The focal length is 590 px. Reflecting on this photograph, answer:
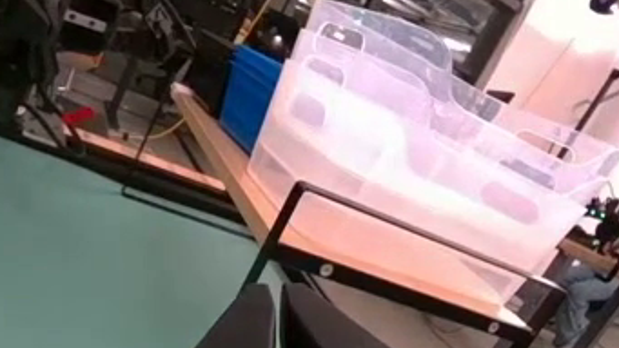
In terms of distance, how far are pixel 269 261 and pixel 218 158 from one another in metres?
0.151

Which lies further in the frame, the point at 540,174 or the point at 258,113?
the point at 258,113

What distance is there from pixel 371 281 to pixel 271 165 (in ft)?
0.362

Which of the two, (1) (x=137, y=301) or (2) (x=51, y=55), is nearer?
(1) (x=137, y=301)

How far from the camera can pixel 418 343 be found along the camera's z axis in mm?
3147

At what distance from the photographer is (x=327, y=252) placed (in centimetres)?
32.2

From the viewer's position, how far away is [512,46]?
4.633m

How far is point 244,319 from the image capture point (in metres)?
0.087

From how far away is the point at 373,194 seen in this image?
324mm

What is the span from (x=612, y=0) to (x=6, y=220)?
4691 mm

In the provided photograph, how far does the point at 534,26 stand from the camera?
4598 mm

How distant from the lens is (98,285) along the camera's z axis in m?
0.470

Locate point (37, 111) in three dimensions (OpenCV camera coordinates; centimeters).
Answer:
(-32.8, -7.6, 68.6)

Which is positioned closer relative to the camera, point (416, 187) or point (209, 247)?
point (416, 187)

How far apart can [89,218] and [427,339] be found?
2.956 metres

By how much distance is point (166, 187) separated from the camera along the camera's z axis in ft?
2.426

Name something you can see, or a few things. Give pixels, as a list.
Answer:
- clear baskets (418, 165)

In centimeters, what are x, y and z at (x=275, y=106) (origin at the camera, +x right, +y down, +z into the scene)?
(-2.5, -4.7, 41.9)
